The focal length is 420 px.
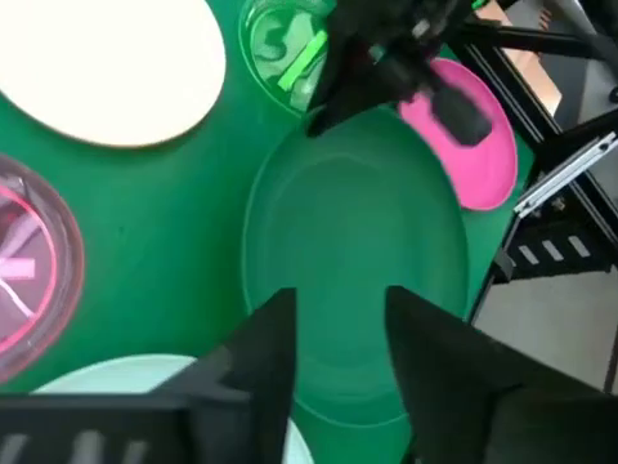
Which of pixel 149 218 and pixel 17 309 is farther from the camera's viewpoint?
pixel 149 218

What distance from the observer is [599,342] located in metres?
2.213

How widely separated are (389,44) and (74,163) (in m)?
0.239

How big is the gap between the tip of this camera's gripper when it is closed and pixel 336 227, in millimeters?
273

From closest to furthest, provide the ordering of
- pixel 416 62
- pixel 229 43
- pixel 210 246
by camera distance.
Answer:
1. pixel 416 62
2. pixel 210 246
3. pixel 229 43

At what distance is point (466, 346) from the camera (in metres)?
0.071

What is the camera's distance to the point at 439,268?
1.359 ft

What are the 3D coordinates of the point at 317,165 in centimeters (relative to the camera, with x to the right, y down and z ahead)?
(0.7, -5.8, 36.6)

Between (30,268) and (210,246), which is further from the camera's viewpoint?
(210,246)

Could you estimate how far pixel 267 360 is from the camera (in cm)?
6.7

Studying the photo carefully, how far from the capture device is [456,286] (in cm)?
41.0

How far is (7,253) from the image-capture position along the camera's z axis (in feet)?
0.895

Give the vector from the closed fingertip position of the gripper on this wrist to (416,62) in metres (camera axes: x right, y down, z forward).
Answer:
(0.060, -0.128, 0.157)

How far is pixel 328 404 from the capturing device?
34.2 cm

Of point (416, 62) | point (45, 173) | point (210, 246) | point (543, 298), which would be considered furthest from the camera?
point (543, 298)

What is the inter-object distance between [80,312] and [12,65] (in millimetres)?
185

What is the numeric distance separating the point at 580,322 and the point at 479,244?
6.818ft

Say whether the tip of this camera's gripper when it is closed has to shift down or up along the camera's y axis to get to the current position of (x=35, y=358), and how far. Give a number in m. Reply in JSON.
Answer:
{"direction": "down", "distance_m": 0.064}

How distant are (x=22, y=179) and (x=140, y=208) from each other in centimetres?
8.1

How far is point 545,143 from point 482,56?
0.538 ft

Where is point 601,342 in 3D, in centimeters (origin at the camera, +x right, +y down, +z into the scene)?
(156.0, 58.7, 222.7)

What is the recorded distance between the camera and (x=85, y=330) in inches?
11.31

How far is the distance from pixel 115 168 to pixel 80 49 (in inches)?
3.87

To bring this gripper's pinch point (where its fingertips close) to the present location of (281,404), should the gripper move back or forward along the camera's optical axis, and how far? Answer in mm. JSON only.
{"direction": "back", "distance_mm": 30}

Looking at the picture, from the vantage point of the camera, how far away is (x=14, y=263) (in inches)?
10.78

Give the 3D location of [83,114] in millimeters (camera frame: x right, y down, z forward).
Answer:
(-172, -89, 312)

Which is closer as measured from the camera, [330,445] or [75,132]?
[75,132]
